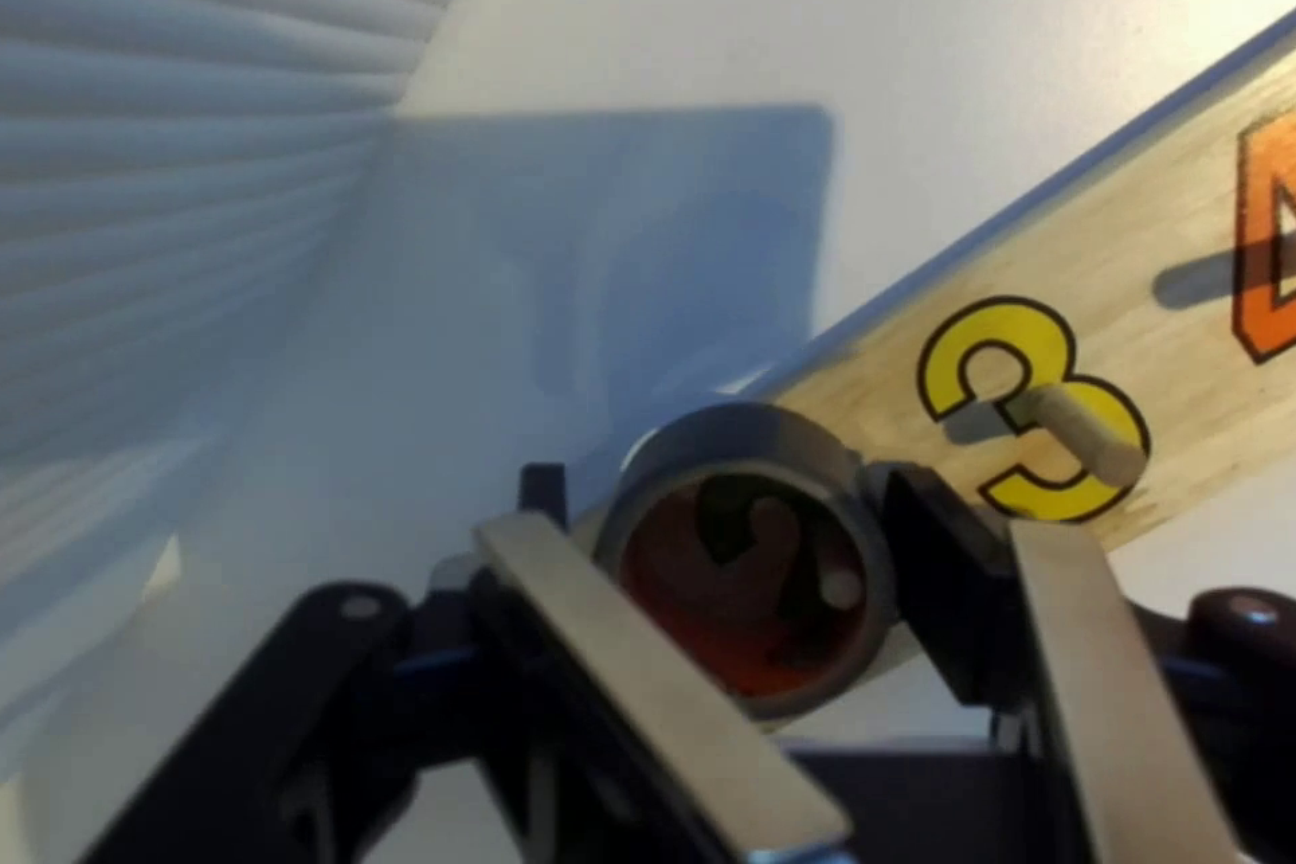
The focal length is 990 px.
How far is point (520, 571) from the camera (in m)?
0.117
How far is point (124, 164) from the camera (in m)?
0.105
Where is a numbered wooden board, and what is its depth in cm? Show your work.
Location: (1126, 301)
Opposite edges: (1085, 176), (1278, 457)
Size in pixels = √((1278 − 1085)² + (457 − 176)²) = 341 px
Real size ≈ 5.5 cm
Depth = focal length × real size ÷ size in pixels = 990 × 5.5 ÷ 341 = 16.0 cm
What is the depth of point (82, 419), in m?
0.134
